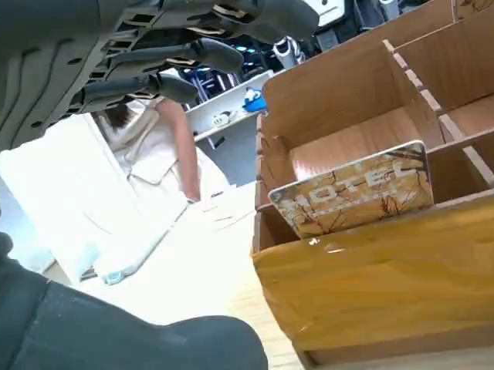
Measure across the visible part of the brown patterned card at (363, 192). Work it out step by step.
Actual span ≈ 5.4 cm
Edge pixels: (286, 219), (428, 171)
Apparent span = √((428 - 286)² + (219 - 171)²) = 150 px
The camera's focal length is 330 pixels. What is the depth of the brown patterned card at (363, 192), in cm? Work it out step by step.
Depth = focal length × actual span / apparent span = 330 × 5.4 / 150 = 11.9 cm
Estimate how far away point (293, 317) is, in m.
0.154
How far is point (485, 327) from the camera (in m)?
0.136
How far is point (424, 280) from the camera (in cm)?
13.4
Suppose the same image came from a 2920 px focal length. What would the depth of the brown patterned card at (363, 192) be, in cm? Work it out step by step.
Depth = focal length × actual span / apparent span = 2920 × 5.4 / 150 = 105.1 cm
